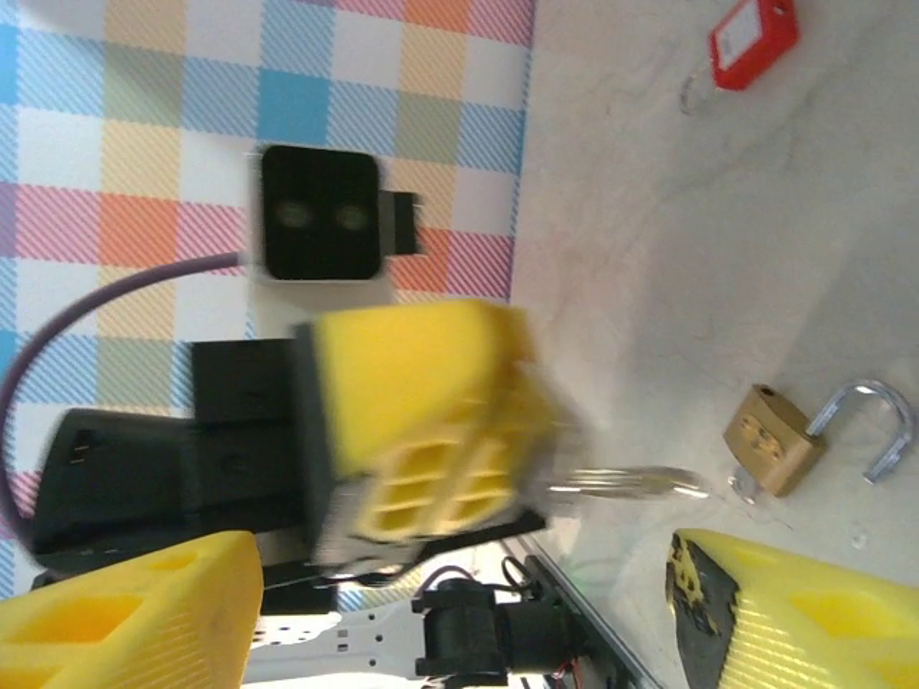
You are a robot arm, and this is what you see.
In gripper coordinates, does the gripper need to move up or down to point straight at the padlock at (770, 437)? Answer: down
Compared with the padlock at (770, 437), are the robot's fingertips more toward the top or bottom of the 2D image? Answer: Bottom.
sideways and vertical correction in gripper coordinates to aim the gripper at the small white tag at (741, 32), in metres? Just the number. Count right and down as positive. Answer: +0.165, -0.093
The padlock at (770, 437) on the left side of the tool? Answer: Nope.
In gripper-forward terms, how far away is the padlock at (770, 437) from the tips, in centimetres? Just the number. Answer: 17.6
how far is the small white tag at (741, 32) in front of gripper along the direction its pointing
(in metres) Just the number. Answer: 0.306
